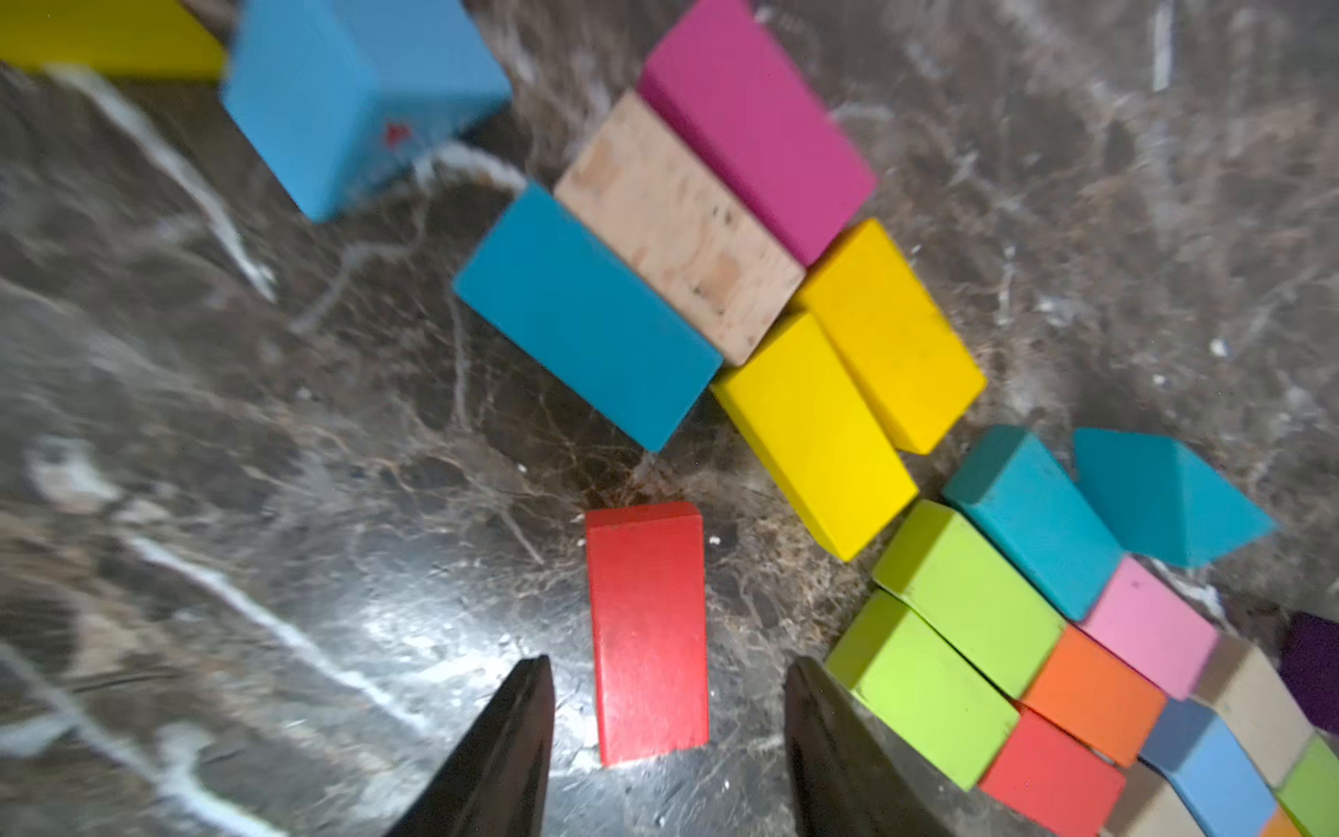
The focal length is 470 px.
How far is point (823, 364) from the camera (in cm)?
12.5
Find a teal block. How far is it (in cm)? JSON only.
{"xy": [1011, 489], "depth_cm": 14.3}
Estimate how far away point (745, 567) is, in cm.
14.2
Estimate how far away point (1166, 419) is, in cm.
17.6
